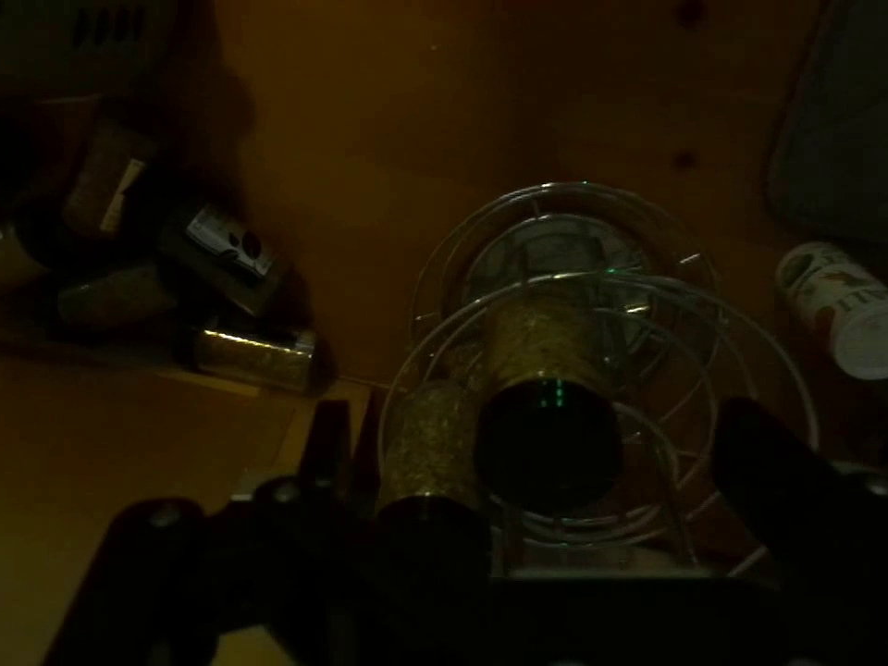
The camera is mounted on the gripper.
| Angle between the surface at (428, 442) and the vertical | 0° |
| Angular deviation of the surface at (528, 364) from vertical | 5° |
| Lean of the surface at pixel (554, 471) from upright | 87° |
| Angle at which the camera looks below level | 62° |
